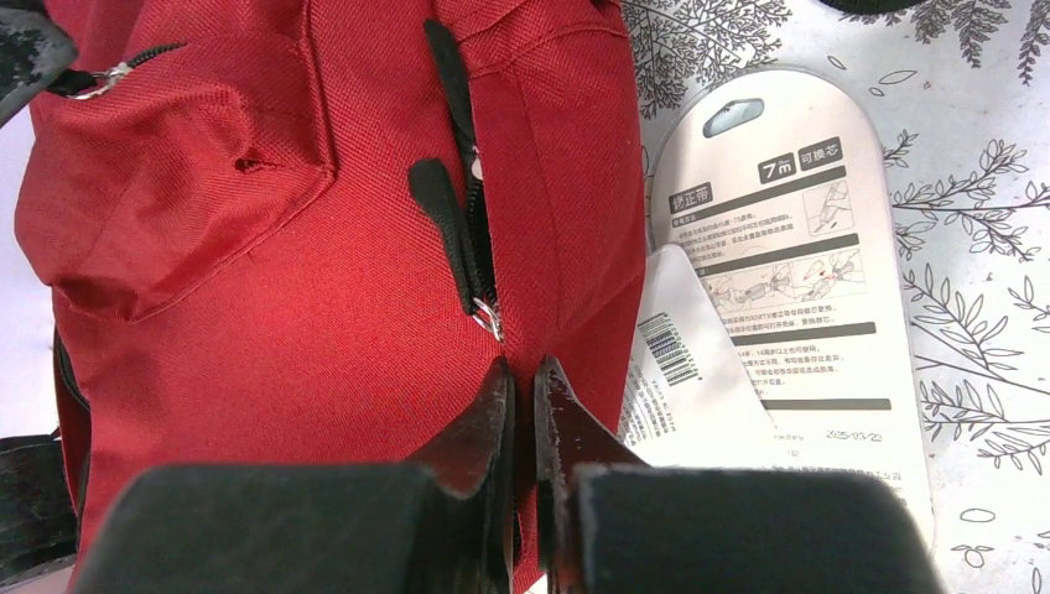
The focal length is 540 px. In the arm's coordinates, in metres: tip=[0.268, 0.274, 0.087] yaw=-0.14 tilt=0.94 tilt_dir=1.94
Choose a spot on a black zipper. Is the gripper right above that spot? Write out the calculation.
Black zipper: pixel (461, 223)
Where the gripper would land: (626, 336)
Error right in the picture ≈ -0.011 m
Error up in the picture ≈ 0.040 m
Picture right, in the arm's axes = (cos(yaw), sin(yaw)) = (cos(-0.14), sin(-0.14)) = (0.990, -0.140)
Picture up, in the arm's axes = (-sin(yaw), cos(yaw)) = (0.140, 0.990)
Move = error right × picture right + error up × picture up = -0.011 × (0.990, -0.140) + 0.040 × (0.140, 0.990) = (-0.005, 0.041) m
Target = tip + move = (0.268, 0.274) + (-0.005, 0.041) = (0.263, 0.315) m
Length of the move = √((-0.005)² + 0.041²) = 0.041 m
Lined up (within 0.02 m)? 0.041 ≥ 0.02, so no
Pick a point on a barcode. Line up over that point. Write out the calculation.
Barcode: pixel (658, 331)
Where the gripper would land: (626, 336)
Error right in the picture ≈ 0.012 m
Error up in the picture ≈ 0.004 m
Picture right, in the arm's axes = (cos(yaw), sin(yaw)) = (cos(-0.14), sin(-0.14)) = (0.990, -0.140)
Picture up, in the arm's axes = (-sin(yaw), cos(yaw)) = (0.140, 0.990)
Move = error right × picture right + error up × picture up = 0.012 × (0.990, -0.140) + 0.004 × (0.140, 0.990) = (0.012, 0.002) m
Target = tip + move = (0.268, 0.274) + (0.012, 0.002) = (0.280, 0.276) m
Length of the move = √(0.012² + 0.002²) = 0.012 m
Lined up before the move (within 0.02 m)? 0.012 < 0.02, so yes
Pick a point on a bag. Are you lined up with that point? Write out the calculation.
Bag: pixel (329, 204)
Where the gripper would land: (626, 336)
Error right in the picture ≈ -0.056 m
Error up in the picture ≈ 0.048 m
Picture right, in the arm's axes = (cos(yaw), sin(yaw)) = (cos(-0.14), sin(-0.14)) = (0.990, -0.140)
Picture up, in the arm's axes = (-sin(yaw), cos(yaw)) = (0.140, 0.990)
Move = error right × picture right + error up × picture up = -0.056 × (0.990, -0.140) + 0.048 × (0.140, 0.990) = (-0.049, 0.055) m
Target = tip + move = (0.268, 0.274) + (-0.049, 0.055) = (0.219, 0.329) m
Length of the move = √((-0.049)² + 0.055²) = 0.074 m
Lined up (within 0.02 m)? 0.074 ≥ 0.02, so no
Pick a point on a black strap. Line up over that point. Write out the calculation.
Black strap: pixel (37, 520)
Where the gripper would land: (626, 336)
Error right in the picture ≈ -0.349 m
Error up in the picture ≈ -0.131 m
Picture right, in the arm's axes = (cos(yaw), sin(yaw)) = (cos(-0.14), sin(-0.14)) = (0.990, -0.140)
Picture up, in the arm's axes = (-sin(yaw), cos(yaw)) = (0.140, 0.990)
Move = error right × picture right + error up × picture up = -0.349 × (0.990, -0.140) + (-0.131) × (0.140, 0.990) = (-0.364, -0.081) m
Target = tip + move = (0.268, 0.274) + (-0.364, -0.081) = (-0.096, 0.193) m
Length of the move = √((-0.364)² + (-0.081)²) = 0.373 m
Lined up before the move (within 0.02 m)? 0.373 ≥ 0.02, so no
